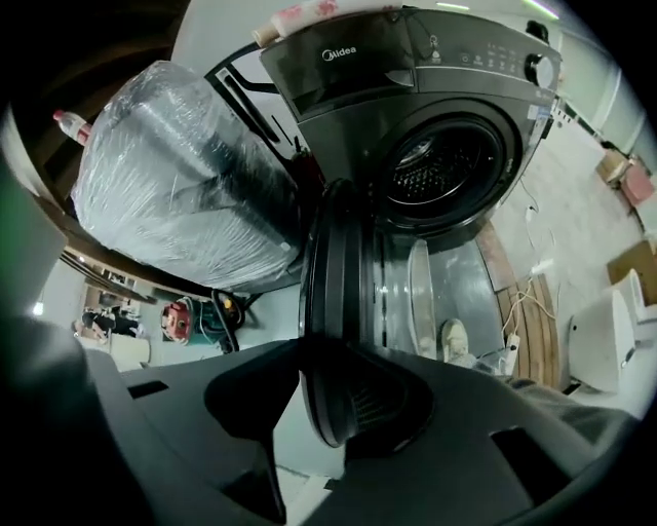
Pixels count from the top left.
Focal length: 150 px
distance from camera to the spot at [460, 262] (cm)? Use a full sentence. In this image, the depth of the spot at [460, 262] is roughly 69.1 cm.
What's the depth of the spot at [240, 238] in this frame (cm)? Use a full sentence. The range from the camera to the spot at [240, 238] is 49.4 cm.
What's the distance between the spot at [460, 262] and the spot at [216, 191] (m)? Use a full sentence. The segment joining the spot at [460, 262] and the spot at [216, 191] has a length of 1.108 m.
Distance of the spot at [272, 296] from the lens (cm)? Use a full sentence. Looking through the camera, the spot at [272, 296] is about 96.7 cm away.
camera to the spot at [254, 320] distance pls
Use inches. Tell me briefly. The spot at [254, 320] sits 37.1 in from the camera.
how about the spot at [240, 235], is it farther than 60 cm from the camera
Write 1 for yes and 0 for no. 0
